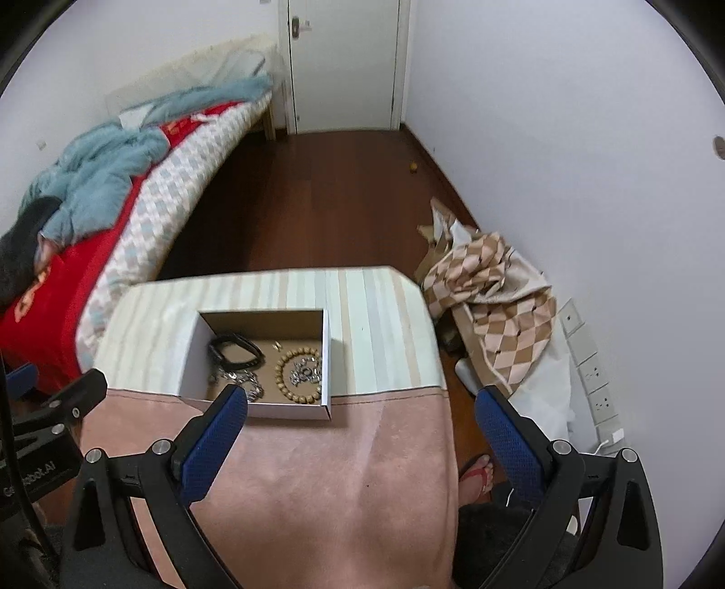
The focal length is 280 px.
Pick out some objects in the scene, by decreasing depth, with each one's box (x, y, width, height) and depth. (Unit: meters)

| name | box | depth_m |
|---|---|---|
| brown checkered cloth | [423, 233, 133, 162] | 0.684 |
| white cardboard box | [177, 309, 154, 111] | 0.363 |
| wooden bead bracelet | [275, 347, 47, 57] | 0.361 |
| black wristband | [208, 333, 57, 39] | 0.356 |

